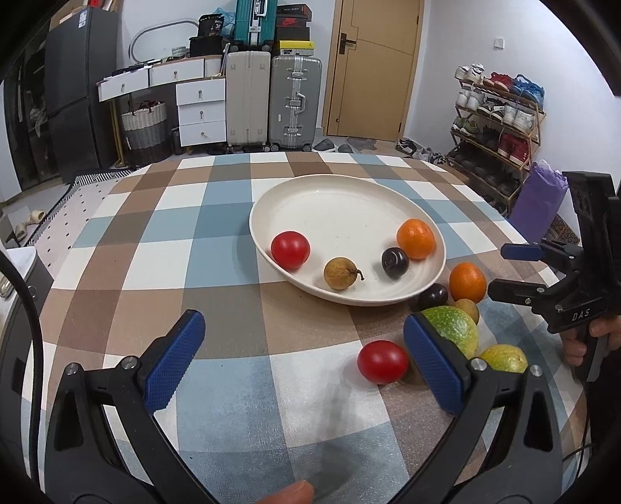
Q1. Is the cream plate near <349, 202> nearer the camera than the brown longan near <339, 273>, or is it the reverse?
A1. brown longan

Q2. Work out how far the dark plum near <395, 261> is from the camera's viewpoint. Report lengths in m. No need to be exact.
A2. 0.22

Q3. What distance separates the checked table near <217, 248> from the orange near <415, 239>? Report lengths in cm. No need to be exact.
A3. 21

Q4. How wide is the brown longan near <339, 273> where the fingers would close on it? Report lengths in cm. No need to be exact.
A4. 3

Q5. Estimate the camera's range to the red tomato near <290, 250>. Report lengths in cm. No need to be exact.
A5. 21

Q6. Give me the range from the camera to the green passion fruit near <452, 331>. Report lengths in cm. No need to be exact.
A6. 13

